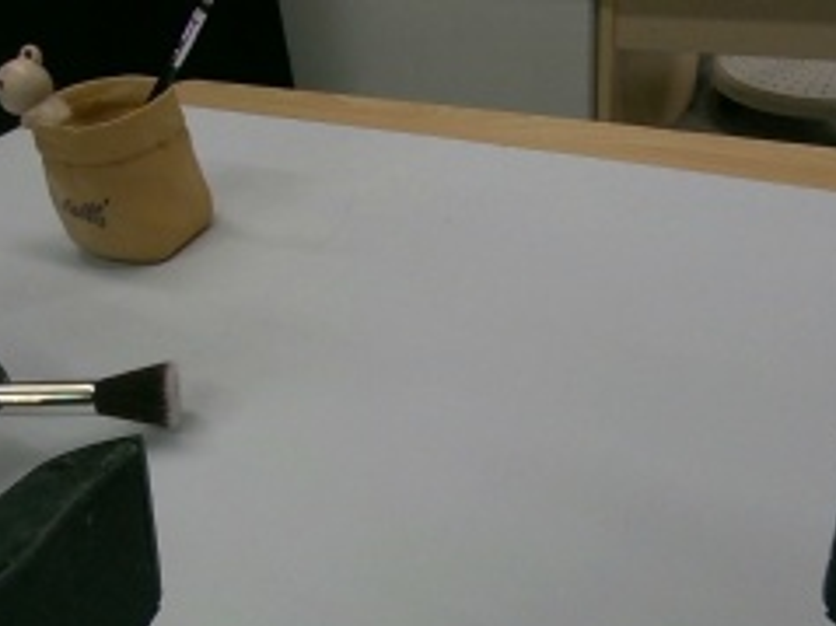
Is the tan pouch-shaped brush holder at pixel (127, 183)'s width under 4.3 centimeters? No.
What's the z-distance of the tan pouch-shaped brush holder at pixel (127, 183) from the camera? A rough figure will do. I'd say 38 centimeters.
